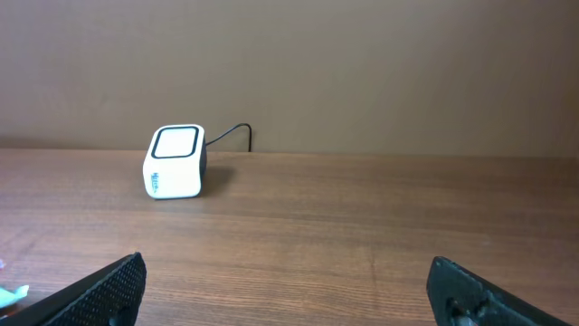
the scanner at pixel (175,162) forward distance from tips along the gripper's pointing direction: 350 millimeters
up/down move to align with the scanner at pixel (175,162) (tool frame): down by 122 millimeters
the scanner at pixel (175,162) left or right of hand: left
